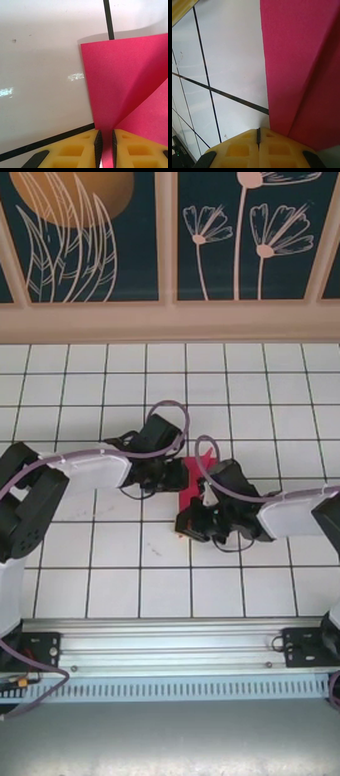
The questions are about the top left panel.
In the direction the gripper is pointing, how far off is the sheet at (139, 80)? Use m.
Looks like 0.022 meters.

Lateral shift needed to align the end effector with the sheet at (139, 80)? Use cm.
2.4 centimeters to the right.

